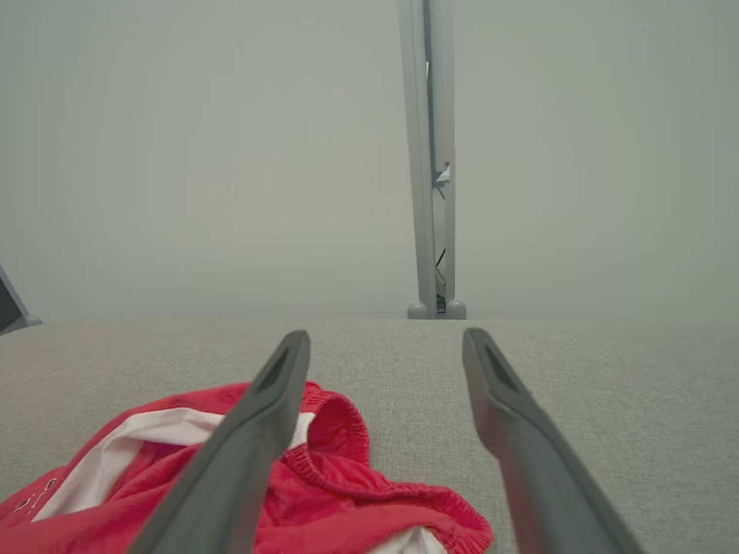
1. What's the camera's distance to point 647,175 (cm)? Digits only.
58.9
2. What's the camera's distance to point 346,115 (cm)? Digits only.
64.6
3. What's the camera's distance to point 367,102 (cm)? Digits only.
63.3
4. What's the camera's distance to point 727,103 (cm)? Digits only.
52.9
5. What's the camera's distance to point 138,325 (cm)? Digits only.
53.5
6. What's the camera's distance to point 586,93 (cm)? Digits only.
56.7
